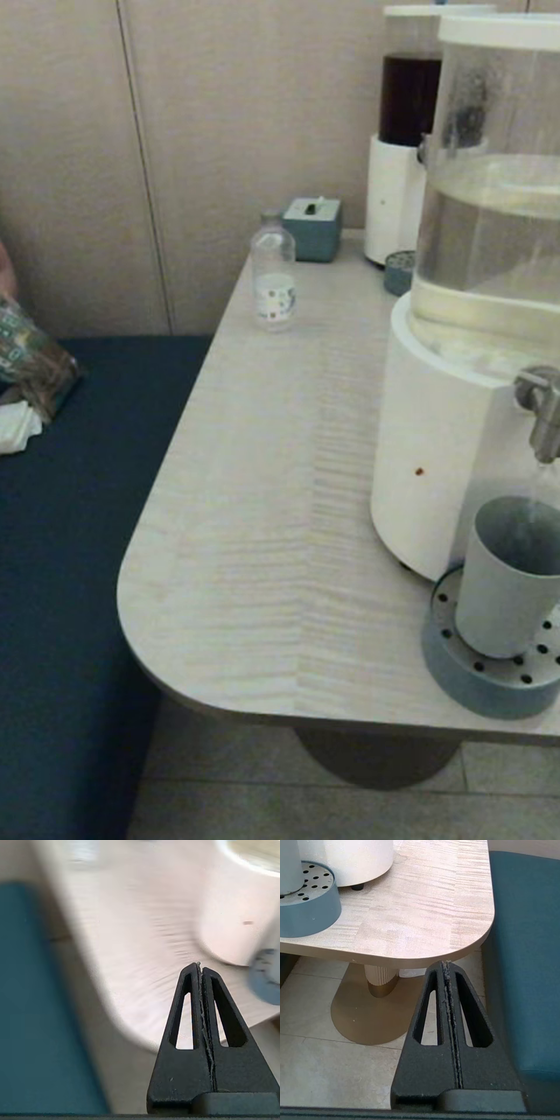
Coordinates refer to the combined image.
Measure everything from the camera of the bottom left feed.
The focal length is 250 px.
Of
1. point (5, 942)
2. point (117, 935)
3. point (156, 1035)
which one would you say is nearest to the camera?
point (156, 1035)

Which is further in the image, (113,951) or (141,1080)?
(141,1080)

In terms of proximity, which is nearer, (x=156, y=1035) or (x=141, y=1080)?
(x=156, y=1035)

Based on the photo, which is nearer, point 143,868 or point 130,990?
point 130,990

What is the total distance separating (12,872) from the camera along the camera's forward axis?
1.314m

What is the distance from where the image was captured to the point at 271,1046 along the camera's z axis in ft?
4.011

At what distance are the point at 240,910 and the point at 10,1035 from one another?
2.408 feet

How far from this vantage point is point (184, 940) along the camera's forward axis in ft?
2.156

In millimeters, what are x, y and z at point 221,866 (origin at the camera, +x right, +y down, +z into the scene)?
(158, -220, 473)

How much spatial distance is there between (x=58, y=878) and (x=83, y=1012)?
724 millimetres

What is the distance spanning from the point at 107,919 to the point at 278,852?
1.464 ft

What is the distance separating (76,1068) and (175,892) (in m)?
0.606

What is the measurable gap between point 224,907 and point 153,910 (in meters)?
0.271

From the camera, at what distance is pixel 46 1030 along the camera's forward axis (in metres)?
0.817

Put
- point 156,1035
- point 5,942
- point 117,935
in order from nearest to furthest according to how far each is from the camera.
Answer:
point 156,1035, point 117,935, point 5,942

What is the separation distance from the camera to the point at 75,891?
78.9cm

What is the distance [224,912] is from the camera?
0.507 meters

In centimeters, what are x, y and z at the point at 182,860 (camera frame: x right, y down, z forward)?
(15.7, -43.7, 91.5)

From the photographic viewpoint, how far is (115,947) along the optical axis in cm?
63.9

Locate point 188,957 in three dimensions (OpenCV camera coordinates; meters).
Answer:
(0.122, -0.056, 0.618)

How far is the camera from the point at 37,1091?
0.705 metres

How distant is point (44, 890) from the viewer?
1.437 metres

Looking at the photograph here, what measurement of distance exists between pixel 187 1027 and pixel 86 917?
0.420 m
